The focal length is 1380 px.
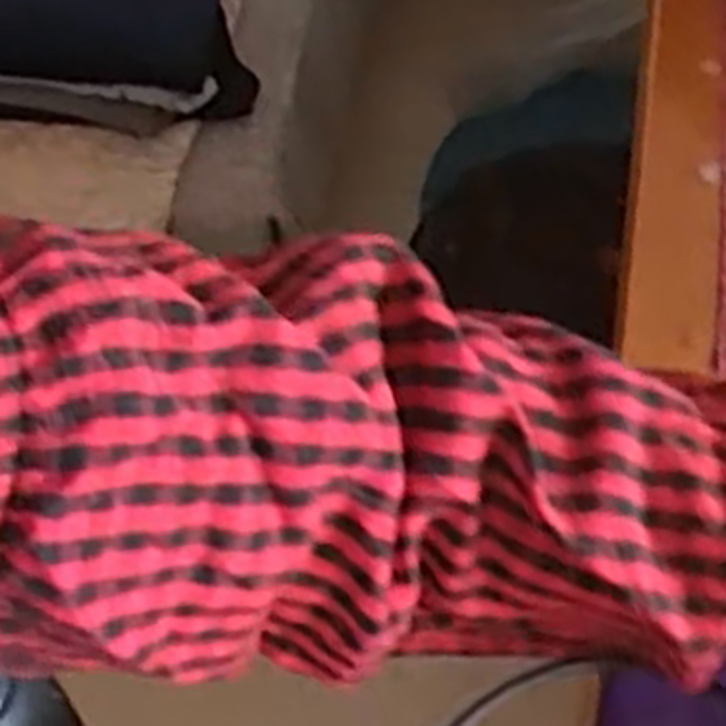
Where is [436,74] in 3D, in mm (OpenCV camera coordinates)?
(75, -296, 1403)

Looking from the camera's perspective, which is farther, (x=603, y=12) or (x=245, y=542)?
(x=603, y=12)

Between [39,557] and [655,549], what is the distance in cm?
17.6

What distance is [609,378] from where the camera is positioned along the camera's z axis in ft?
1.302

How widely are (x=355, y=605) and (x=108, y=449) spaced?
0.339 feet

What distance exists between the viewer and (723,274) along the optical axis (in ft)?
1.988

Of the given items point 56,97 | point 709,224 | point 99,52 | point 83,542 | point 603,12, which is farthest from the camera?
point 603,12

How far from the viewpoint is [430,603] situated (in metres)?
0.413

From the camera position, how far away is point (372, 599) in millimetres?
376

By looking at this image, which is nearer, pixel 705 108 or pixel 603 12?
pixel 705 108

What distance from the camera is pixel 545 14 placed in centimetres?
133.9

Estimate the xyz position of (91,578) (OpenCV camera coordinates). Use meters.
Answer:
(-0.061, 0.049, 0.313)

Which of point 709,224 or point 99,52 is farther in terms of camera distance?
point 99,52

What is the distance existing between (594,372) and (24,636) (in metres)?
0.175

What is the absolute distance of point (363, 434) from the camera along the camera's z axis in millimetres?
346

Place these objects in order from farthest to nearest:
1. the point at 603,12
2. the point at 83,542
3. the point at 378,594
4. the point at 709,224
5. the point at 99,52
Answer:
the point at 603,12 → the point at 99,52 → the point at 709,224 → the point at 378,594 → the point at 83,542

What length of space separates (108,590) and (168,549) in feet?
0.056

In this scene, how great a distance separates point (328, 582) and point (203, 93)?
62.8 cm

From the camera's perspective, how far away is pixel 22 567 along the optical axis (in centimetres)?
30.5

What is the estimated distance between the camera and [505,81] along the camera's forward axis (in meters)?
1.389

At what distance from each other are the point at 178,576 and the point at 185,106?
2.159 feet

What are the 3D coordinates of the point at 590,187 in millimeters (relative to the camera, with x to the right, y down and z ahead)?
(210, -162, 1272)

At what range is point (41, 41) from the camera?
0.971 m
